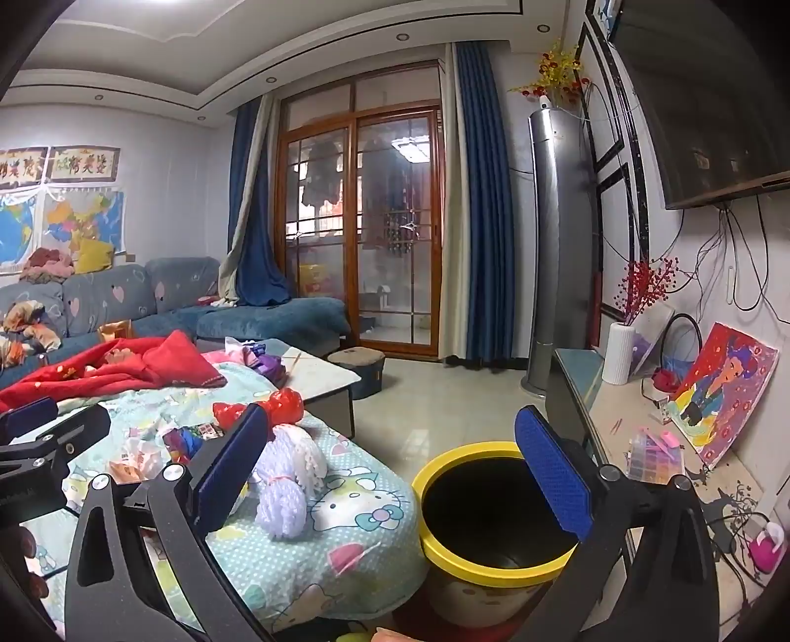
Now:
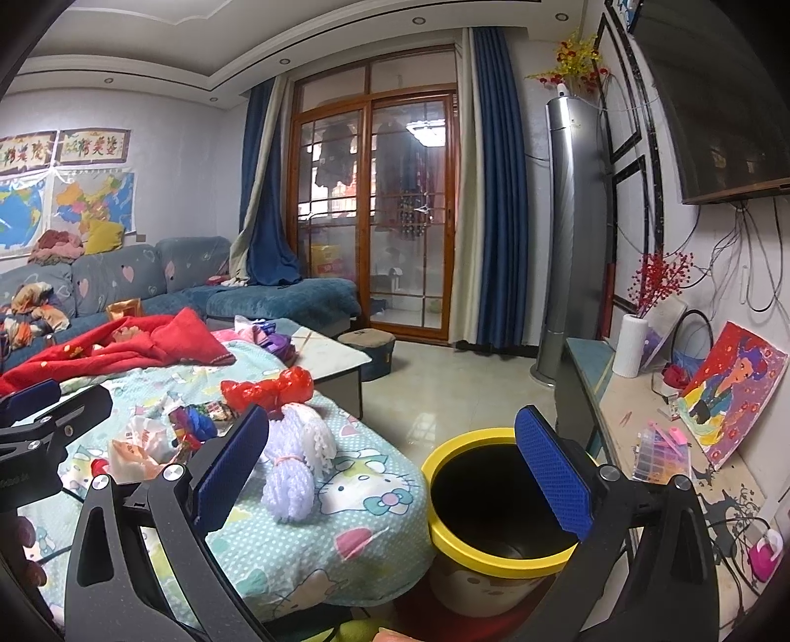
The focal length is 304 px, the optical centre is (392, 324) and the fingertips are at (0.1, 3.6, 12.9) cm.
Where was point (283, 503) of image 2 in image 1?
[277, 521]
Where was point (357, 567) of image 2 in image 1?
[351, 581]
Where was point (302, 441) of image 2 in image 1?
[293, 461]
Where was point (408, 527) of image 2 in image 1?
[399, 542]
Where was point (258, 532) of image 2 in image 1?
[253, 549]
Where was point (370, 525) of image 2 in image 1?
[362, 541]
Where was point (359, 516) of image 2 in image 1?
[351, 532]
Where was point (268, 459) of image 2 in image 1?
[261, 479]
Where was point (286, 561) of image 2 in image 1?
[281, 576]
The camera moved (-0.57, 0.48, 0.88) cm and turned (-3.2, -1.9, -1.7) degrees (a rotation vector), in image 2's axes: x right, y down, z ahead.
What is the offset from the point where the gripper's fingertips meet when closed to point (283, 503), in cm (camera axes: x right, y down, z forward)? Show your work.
Match in image 1: (277, 521)
Lens distortion: too large to triangulate
Depth ≈ 21.2 cm
Right of the camera ≈ -9.2 cm
Down from the camera ≈ 15.1 cm
Offset = (right, down, depth) - fingertips = (-9.2, 15.1, 21.2) - (0.1, 3.6, 12.9) = (-9.3, 11.5, 8.3) cm
Between the fingers? no
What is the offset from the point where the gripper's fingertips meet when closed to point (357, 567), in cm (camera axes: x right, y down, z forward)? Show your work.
Match in image 1: (351, 581)
Lens distortion: too large to triangulate
Depth ≈ 20.2 cm
Right of the camera ≈ -3.1 cm
Down from the camera ≈ 21.3 cm
Offset = (right, down, depth) - fingertips = (-3.1, 21.3, 20.2) - (0.1, 3.6, 12.9) = (-3.2, 17.7, 7.3) cm
Between the fingers? no
